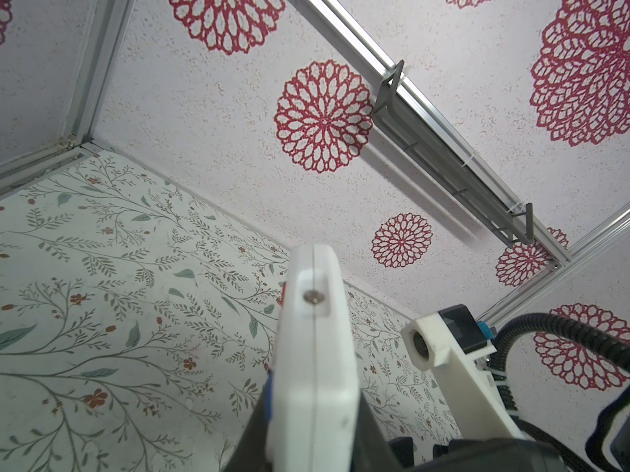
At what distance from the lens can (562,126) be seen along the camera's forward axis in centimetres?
60.3

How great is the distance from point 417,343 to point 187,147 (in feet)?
1.82

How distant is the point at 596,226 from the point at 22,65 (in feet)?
4.18

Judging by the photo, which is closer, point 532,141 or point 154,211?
point 154,211

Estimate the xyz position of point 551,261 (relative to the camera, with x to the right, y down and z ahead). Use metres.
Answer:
(0.719, 0.072, 0.808)

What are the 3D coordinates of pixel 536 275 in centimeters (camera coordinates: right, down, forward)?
(69.9, 11.8, 84.1)

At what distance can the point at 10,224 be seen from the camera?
0.30 metres

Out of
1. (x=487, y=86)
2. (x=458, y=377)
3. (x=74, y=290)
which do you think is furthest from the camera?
(x=487, y=86)

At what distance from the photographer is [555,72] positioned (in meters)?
0.55

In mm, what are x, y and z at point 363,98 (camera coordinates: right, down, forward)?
(98, -266, 544)

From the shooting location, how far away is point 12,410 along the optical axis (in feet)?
0.68

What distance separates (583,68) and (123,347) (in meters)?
0.91

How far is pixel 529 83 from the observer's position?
551 mm

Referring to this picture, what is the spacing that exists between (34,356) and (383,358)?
0.55 meters

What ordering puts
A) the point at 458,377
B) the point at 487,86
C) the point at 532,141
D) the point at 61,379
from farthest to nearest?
the point at 532,141 > the point at 487,86 > the point at 61,379 > the point at 458,377

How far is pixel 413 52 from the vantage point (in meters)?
0.51

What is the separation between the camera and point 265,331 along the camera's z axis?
427 millimetres

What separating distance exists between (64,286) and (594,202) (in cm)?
112.3

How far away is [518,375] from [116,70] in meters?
1.22

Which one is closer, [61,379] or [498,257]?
[61,379]

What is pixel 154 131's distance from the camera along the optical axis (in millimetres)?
534

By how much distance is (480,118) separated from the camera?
58.0 centimetres

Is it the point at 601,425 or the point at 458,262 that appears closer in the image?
the point at 601,425
